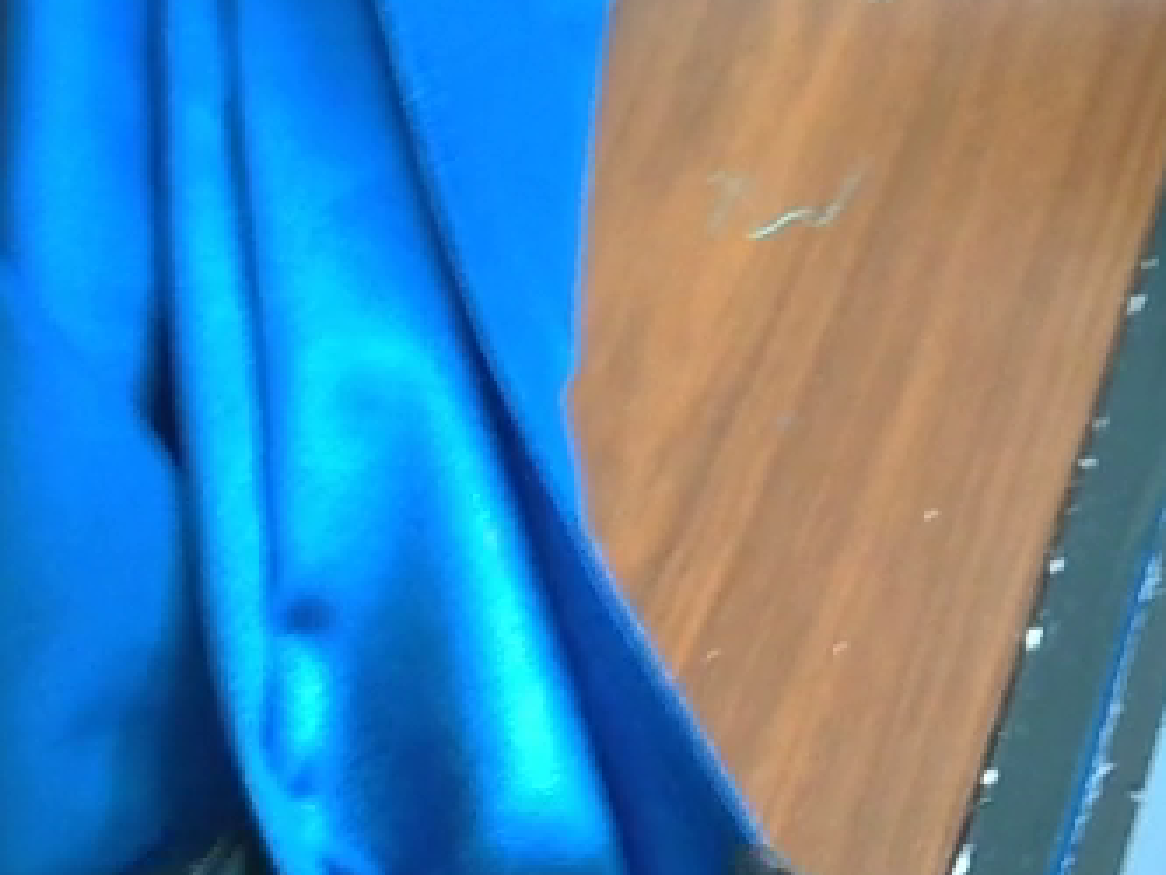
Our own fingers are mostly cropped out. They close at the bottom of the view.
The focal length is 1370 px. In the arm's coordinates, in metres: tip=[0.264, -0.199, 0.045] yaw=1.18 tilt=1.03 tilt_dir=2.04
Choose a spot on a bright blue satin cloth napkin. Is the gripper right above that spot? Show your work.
Bright blue satin cloth napkin: pixel (285, 589)
Spot straight below the gripper: (486, 870)
Offset right in the image ≈ -0.015 m
Offset up in the image ≈ 0.031 m
Image right, in the arm's axes = (cos(yaw), sin(yaw)) = (cos(1.18), sin(1.18)) = (0.381, 0.925)
Image up, in the arm's axes = (-sin(yaw), cos(yaw)) = (-0.925, 0.381)
Move = offset right · image right + offset up · image up = -0.015 · (0.381, 0.925) + 0.031 · (-0.925, 0.381) = (-0.034, -0.002) m
Goal = tip + move = (0.264, -0.199) + (-0.034, -0.002) = (0.230, -0.201) m
Length of the move = √((-0.034)² + (-0.002)²) = 0.034 m
Lined up (within 0.02 m)? 0.034 ≥ 0.02, so no
